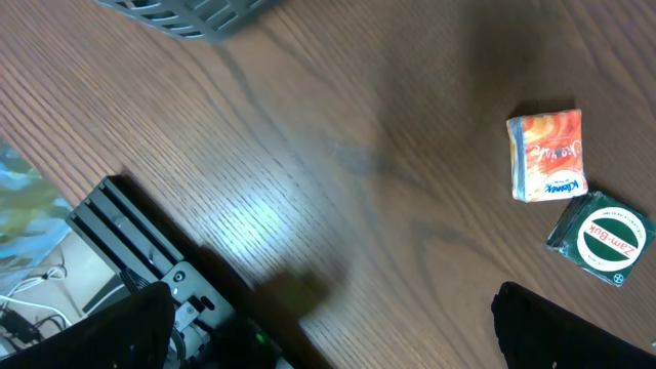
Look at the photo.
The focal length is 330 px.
### Does the orange packet at (548, 154) appear closer to the camera than the spot at pixel (109, 324) in this picture? Return a boolean.
False

### Estimate the distance between the camera and the spot at pixel (496, 78). Answer in a sentence.
The camera sees the spot at pixel (496, 78) at a depth of 30.1 cm.

### Between the spot at pixel (144, 72) and the orange packet at (548, 154), how far is it? Answer in a sentence.
The distance of the orange packet at (548, 154) from the spot at pixel (144, 72) is about 36.9 cm.

### Any idea how far the spot at pixel (423, 37) is from the spot at pixel (109, 324)? Answer in a sentence.
The Euclidean distance from the spot at pixel (423, 37) to the spot at pixel (109, 324) measures 31.2 cm.

